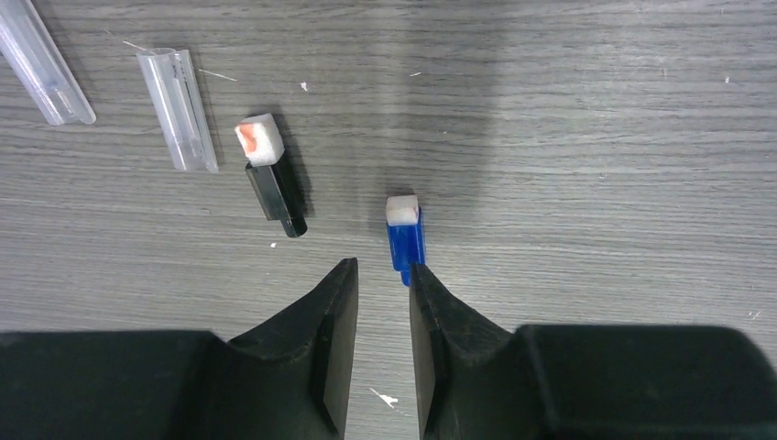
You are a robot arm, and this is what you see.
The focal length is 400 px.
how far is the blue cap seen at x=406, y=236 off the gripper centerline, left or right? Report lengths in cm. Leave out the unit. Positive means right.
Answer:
1
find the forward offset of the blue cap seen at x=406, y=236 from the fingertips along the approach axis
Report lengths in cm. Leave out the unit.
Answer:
1
